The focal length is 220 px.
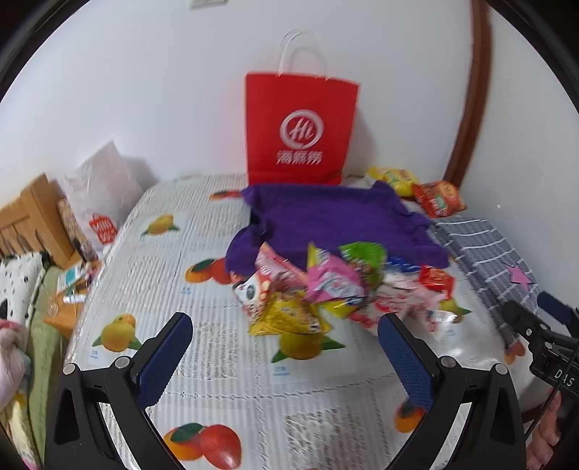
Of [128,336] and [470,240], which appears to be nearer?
[128,336]

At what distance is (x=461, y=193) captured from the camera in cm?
60.3

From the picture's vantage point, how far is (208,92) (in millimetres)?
409

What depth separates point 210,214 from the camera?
43.0 centimetres

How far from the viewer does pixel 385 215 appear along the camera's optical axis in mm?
452

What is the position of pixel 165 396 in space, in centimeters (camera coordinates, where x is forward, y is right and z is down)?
(18.0, -13.2, 16.0)

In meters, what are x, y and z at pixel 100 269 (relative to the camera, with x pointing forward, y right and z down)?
(0.303, -0.338, 0.034)

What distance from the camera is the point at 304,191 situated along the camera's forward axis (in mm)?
462

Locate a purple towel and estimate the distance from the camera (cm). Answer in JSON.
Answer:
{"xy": [337, 224], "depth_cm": 41.7}

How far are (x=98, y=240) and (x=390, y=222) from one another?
0.76 m

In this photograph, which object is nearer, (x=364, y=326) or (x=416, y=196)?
(x=364, y=326)

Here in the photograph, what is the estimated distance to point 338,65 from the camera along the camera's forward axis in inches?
15.35

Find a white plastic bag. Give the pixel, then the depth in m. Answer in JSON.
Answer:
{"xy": [105, 188], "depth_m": 0.390}

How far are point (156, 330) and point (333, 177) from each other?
0.47 m

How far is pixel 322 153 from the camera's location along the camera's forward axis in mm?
448

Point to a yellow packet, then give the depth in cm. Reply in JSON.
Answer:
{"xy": [286, 318], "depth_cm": 22.8}

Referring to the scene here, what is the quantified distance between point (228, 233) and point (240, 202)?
0.11 metres

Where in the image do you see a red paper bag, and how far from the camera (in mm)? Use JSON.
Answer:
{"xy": [300, 123], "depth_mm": 391}

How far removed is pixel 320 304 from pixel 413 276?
18.2cm

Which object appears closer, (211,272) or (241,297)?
(241,297)

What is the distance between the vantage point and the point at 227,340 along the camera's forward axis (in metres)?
0.24

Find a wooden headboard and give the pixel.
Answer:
[29,213]
